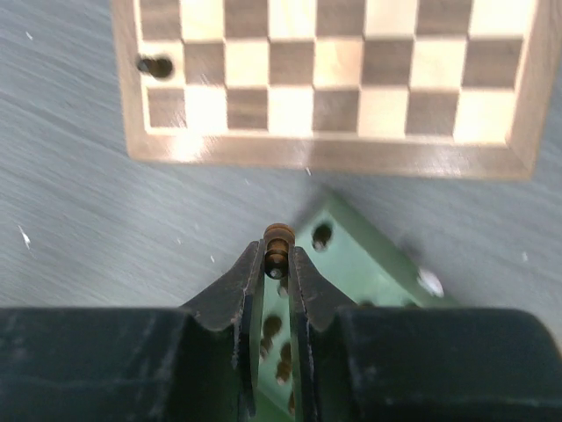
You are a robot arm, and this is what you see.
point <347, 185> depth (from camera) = 10.5 inches
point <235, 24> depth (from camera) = 8.9 inches
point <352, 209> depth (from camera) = 10.6 inches
